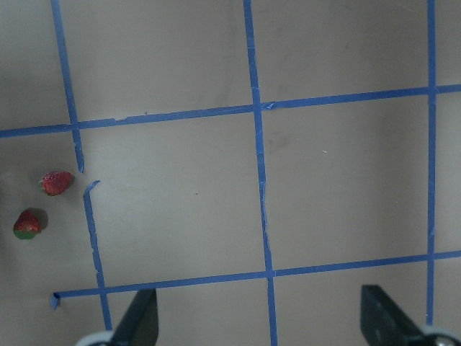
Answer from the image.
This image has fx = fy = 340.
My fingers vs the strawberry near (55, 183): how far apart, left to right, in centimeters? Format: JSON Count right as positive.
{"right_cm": -24.3}

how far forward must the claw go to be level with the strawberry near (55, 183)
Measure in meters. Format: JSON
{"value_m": 0.273}

